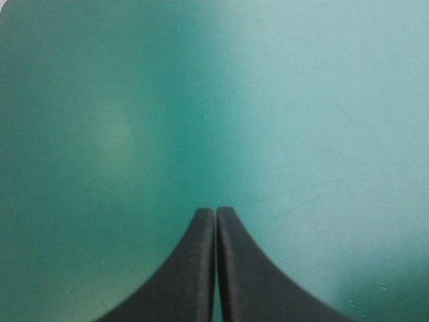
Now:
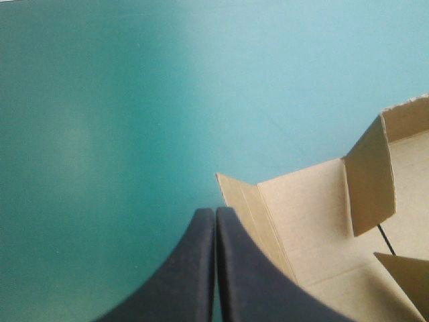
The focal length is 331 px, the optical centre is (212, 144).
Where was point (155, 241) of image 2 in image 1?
hidden
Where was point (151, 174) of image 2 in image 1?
[198, 173]
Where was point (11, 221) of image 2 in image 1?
[52, 225]
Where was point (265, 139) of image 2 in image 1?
[331, 131]
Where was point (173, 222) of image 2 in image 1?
hidden
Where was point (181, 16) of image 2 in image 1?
out of view
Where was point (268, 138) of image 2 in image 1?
[335, 130]
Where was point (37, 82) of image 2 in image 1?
[76, 75]
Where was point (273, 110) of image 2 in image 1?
[341, 96]
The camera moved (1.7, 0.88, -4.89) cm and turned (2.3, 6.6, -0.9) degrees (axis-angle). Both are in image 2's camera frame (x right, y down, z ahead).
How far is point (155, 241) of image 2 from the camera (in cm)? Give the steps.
Same point in image 1: hidden, so can't triangulate
Estimated depth ≈ 34.6 cm
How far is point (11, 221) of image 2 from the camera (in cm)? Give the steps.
Same point in image 1: (52, 225)
Lens distortion: small
Without the rotation = (52, 225) rotated by (-2.3, -6.6, 0.9) degrees = (-2, 242)
Parallax in y = 242 - 221 = 21 px
Pixels from centre = 242 - 144 = 98 px
Depth = (focal length × move down - pixels from centre × move ahead) / parallax = (331 × 0.88 - 98 × (-4.89)) / 21 = (291.28 - (-479.22)) / 21 = 770.5 / 21 = 36.7 cm
